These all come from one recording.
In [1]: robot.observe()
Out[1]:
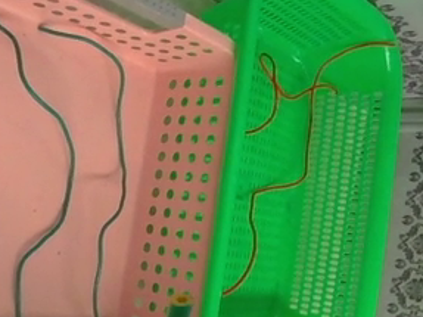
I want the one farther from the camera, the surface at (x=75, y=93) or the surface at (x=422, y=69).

The surface at (x=422, y=69)

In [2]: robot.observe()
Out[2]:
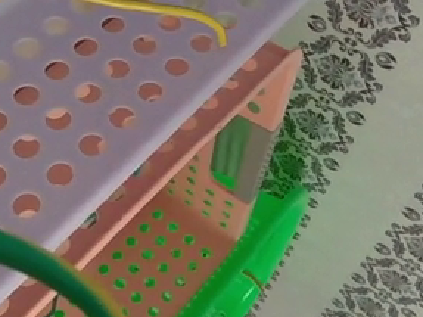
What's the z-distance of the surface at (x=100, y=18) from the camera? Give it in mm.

216 millimeters

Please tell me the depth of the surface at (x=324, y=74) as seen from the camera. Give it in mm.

461 millimeters

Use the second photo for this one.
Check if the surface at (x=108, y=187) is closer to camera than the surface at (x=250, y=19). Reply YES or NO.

YES

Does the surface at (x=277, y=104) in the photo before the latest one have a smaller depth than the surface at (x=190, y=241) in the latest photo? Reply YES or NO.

NO

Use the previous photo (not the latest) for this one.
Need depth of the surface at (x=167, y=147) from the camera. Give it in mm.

467 millimeters

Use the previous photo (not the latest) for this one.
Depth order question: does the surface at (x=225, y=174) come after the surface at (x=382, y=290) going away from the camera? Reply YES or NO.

NO

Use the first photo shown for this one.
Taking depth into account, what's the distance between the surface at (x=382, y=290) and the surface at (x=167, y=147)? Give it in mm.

459 millimeters

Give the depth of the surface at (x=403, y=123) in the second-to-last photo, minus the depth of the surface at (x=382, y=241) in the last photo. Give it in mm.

291 millimeters

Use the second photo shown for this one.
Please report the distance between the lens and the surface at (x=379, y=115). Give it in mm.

454 millimeters

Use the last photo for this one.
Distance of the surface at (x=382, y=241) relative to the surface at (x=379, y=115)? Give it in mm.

135 millimeters

